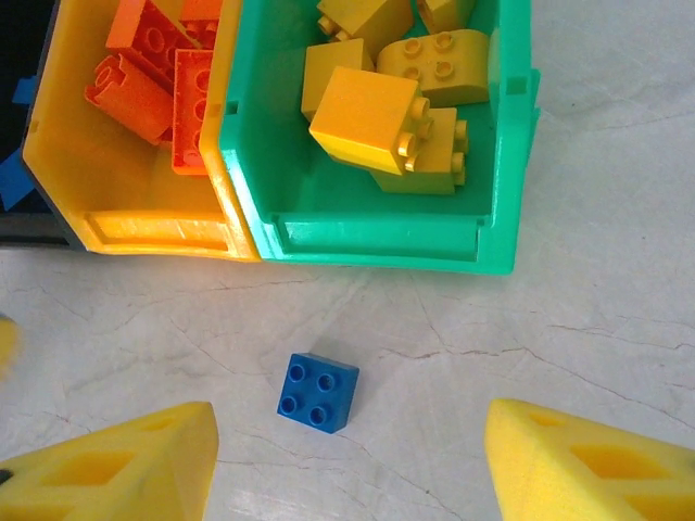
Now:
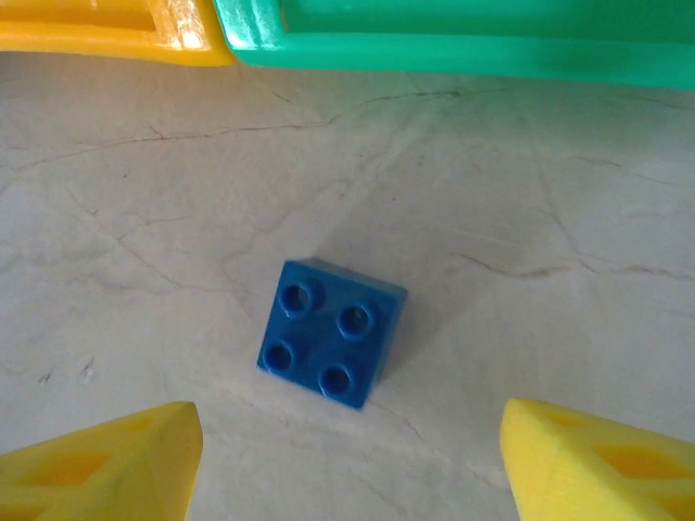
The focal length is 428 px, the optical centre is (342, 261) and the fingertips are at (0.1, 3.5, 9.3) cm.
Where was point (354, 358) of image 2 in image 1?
[326, 403]
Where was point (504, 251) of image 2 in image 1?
[407, 345]
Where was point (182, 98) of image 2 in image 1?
[238, 268]
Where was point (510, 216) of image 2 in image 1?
[409, 326]
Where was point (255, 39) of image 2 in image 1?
[273, 255]
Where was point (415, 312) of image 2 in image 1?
[364, 381]
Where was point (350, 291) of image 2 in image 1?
[324, 368]
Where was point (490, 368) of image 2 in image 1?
[405, 411]
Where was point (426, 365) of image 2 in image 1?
[371, 411]
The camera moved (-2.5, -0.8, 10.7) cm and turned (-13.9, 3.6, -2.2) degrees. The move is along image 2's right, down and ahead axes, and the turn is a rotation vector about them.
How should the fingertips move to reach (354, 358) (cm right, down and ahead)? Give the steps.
Match in image 1: (326, 403)
Lens distortion: small
Without the rotation = (326, 403) rotated by (13.9, -3.6, 2.2) degrees = (297, 294)
Shift in y = 294 - 358 = -64 px
Pixels from centre = 294 - 261 = 33 px
Depth = (focal length × move down - pixels from centre × move ahead) / shift = (428 × (-0.8) - 33 × 10.7) / (-64) = (-342.4 - 353.1) / (-64) = -695.5 / (-64) = 10.9 cm
Right of the camera = (x - centre x) × depth / focal length = (354 - 342) × 10.9 / 428 = 0.3 cm
Down from the camera = (y - centre y) × depth / focal length = (358 - 261) × 10.9 / 428 = 2.5 cm
From the fingertips = (right, down, depth) - fingertips = (0.3, 2.5, 10.9) - (0.1, 3.5, 9.3) = (0.2, -1.0, 1.6) cm
Between the fingers? no
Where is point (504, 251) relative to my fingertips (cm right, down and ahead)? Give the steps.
Match in image 1: (407, 345)
Lens distortion: small
Without the rotation = (407, 345) rotated by (13.9, -3.6, 2.2) degrees = (377, 242)
Shift in x = 377 - 504 = -127 px
Pixels from centre = 377 - 342 = 35 px
Depth = (focal length × move right - pixels from centre × move ahead) / shift = (428 × (-2.5) - 35 × 10.7) / (-127) = (-1070 - 374.5) / (-127) = -1444.5 / (-127) = 11.4 cm
Right of the camera = (x - centre x) × depth / focal length = (504 - 342) × 11.4 / 428 = 4.3 cm
Down from the camera = (y - centre y) × depth / focal length = (251 - 261) × 11.4 / 428 = -0.3 cm
From the fingertips = (right, down, depth) - fingertips = (4.3, -0.3, 11.4) - (0.1, 3.5, 9.3) = (4.2, -3.8, 2.1) cm
Between the fingers? no
